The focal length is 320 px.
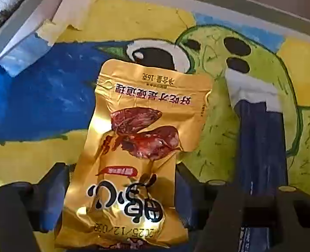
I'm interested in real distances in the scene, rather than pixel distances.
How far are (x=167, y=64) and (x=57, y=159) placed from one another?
0.11 meters

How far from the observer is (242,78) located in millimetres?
230

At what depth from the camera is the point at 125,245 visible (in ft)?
0.46

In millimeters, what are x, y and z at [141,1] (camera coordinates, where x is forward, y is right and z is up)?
(277, -11, 113)

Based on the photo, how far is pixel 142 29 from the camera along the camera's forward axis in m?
0.26

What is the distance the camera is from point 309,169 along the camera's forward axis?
205 mm

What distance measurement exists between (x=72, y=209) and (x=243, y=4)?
9.12 inches

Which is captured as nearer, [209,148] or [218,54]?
[209,148]

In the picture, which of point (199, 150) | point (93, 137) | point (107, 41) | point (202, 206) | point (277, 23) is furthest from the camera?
point (277, 23)

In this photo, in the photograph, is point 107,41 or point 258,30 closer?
point 107,41

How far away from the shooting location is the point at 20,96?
0.20 meters

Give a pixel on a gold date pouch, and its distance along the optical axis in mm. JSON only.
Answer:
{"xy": [142, 138], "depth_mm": 154}

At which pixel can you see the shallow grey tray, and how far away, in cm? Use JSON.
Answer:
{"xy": [242, 3], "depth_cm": 27.2}

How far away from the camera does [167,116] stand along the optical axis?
159mm

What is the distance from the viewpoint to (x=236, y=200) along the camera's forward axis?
0.304 feet

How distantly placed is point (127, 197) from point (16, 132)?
0.09 m

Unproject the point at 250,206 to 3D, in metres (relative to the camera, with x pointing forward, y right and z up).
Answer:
(0.095, 0.030, -0.025)

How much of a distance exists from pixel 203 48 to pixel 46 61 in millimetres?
127

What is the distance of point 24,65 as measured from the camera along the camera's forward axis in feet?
0.66
